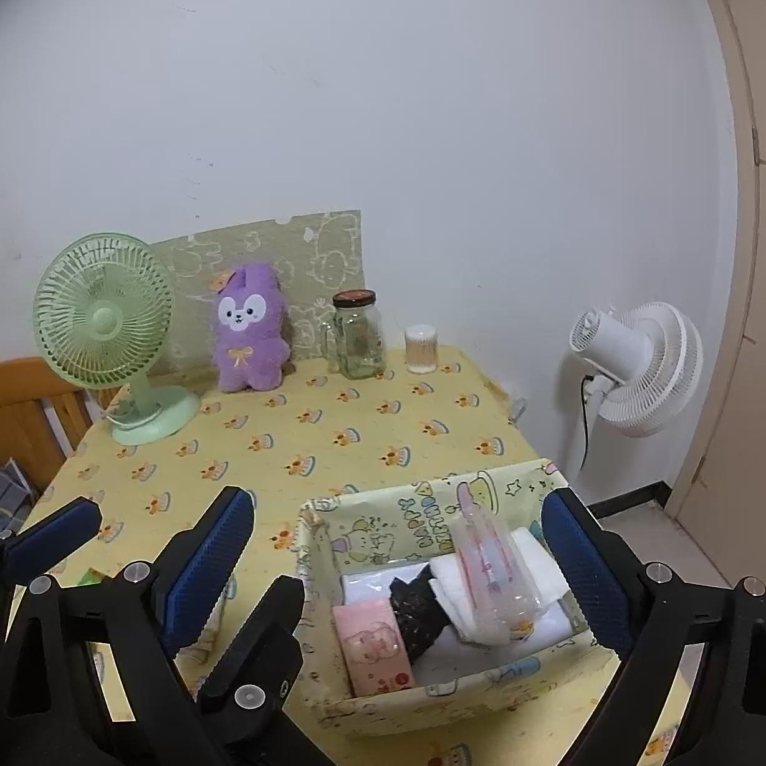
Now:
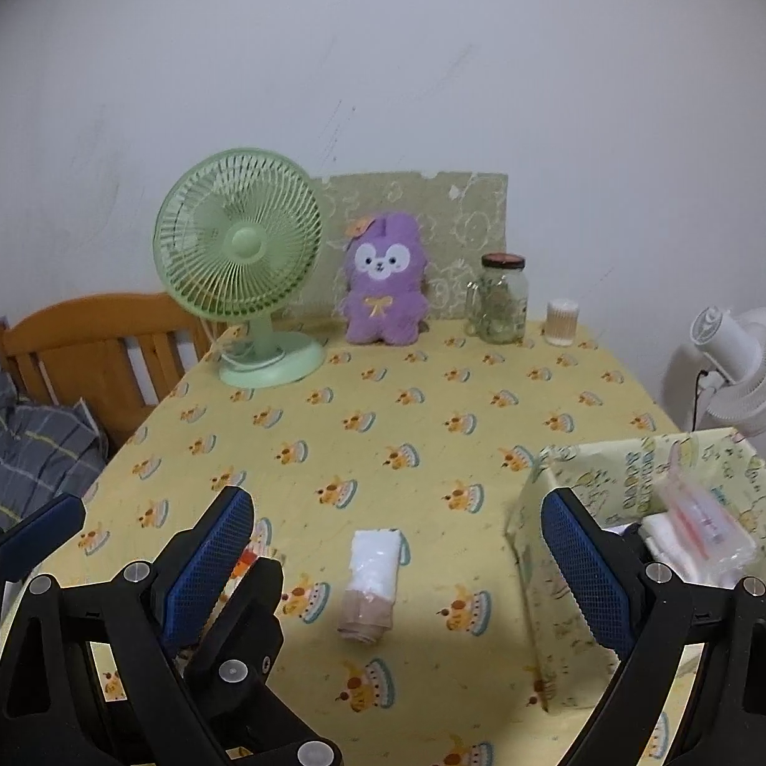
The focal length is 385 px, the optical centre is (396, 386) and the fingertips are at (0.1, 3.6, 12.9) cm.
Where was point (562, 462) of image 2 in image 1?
[325, 512]
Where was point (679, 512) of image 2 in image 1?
[461, 555]
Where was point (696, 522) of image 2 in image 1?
[474, 567]
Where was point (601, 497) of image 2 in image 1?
[387, 539]
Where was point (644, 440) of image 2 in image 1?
[418, 485]
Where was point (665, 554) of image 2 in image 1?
[446, 598]
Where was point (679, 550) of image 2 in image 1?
[459, 595]
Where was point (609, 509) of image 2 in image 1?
[402, 549]
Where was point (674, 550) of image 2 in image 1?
[454, 595]
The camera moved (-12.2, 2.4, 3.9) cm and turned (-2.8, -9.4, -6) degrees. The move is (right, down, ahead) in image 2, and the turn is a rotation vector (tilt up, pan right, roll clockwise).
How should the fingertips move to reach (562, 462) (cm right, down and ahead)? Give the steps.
Match in image 1: (325, 512)
Lens distortion: too large to triangulate
Depth ≈ 22.9 cm
Right of the camera ≈ 10.7 cm
Down from the camera ≈ 4.9 cm
Offset = (right, down, depth) − fingertips = (10.7, 4.9, 22.9) − (0.1, 3.6, 12.9) = (10.6, 1.3, 10.0) cm
Would the fingertips close on that exact spot? no
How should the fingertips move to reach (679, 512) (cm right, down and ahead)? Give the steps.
Match in image 1: (461, 555)
Lens distortion: too large to triangulate
Depth ≈ 20.2 cm
Right of the camera ≈ 19.5 cm
Down from the camera ≈ 8.7 cm
Offset = (right, down, depth) − fingertips = (19.5, 8.7, 20.2) − (0.1, 3.6, 12.9) = (19.4, 5.1, 7.3) cm
Would the fingertips close on that exact spot? no
